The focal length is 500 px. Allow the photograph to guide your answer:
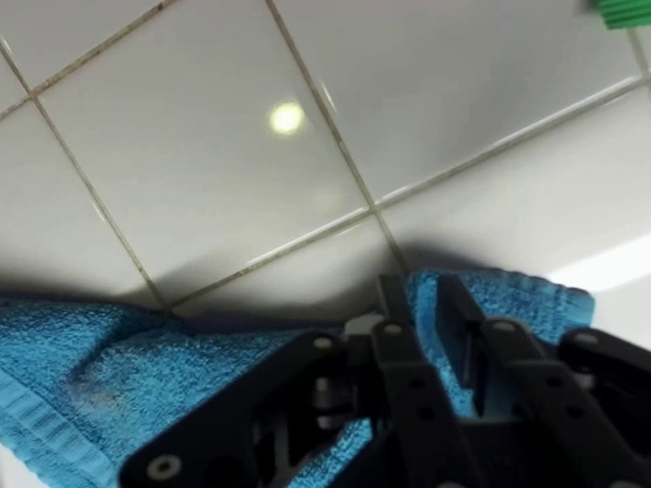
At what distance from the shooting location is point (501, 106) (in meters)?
0.191

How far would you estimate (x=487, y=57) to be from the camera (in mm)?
186

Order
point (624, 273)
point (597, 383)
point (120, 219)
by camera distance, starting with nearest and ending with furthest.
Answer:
point (597, 383), point (624, 273), point (120, 219)

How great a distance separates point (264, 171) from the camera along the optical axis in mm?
213

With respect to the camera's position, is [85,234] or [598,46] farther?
[85,234]

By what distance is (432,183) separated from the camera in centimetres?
20.4

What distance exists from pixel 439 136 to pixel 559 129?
0.045 metres

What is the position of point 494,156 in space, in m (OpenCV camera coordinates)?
(0.067, -0.035, 0.197)

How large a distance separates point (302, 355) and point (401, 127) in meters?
0.117

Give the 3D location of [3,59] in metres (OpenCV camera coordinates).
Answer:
(-0.139, -0.080, 0.217)

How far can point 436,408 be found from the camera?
9.0cm

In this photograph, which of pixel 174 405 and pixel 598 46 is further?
pixel 174 405

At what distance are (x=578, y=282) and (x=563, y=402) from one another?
13.1 cm

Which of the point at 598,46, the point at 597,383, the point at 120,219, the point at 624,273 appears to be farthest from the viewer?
the point at 120,219

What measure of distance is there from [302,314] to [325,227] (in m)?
0.044

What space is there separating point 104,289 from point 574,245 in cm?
21.4

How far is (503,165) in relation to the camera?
7.77 inches

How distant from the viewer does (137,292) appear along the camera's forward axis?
0.240 meters

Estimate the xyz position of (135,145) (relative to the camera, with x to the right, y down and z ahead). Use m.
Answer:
(-0.083, -0.043, 0.219)

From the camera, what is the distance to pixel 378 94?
197 mm

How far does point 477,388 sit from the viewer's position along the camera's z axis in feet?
0.427

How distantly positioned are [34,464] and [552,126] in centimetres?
28.4

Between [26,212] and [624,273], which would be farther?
[26,212]
